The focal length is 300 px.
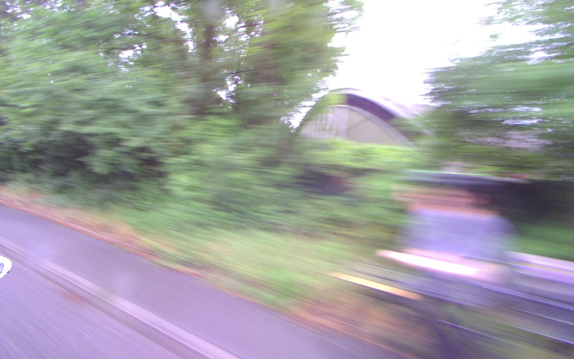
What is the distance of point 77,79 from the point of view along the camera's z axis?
6.45m

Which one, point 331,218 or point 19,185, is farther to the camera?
point 19,185

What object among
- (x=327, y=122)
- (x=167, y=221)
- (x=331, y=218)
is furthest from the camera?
(x=327, y=122)

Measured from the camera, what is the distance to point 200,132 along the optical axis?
7961mm

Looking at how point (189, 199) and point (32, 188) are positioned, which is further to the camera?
point (32, 188)

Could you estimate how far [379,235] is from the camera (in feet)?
17.3

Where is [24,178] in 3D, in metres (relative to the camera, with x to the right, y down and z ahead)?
(-8.31, -0.28, 9.30)

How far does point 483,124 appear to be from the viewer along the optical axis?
4543mm

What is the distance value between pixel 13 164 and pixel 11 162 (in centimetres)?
29

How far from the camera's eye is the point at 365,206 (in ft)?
19.1

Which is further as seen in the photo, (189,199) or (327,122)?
(327,122)

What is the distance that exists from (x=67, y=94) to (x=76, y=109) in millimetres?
610

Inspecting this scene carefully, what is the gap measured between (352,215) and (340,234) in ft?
2.00

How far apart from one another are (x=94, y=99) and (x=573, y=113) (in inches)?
308

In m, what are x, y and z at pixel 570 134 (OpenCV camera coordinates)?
(2.08, -0.38, 2.18)

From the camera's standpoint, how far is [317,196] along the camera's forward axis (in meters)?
6.99

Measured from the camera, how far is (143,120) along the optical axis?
6.85m

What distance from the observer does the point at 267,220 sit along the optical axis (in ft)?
17.3

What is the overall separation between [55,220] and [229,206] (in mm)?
4074

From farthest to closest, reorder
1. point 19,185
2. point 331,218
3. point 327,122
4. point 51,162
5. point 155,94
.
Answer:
point 51,162 > point 19,185 > point 155,94 > point 327,122 > point 331,218

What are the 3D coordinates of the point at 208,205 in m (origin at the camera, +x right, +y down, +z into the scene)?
(-1.57, 0.33, 5.82)

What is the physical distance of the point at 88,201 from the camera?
7.23 meters

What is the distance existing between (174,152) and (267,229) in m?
3.22
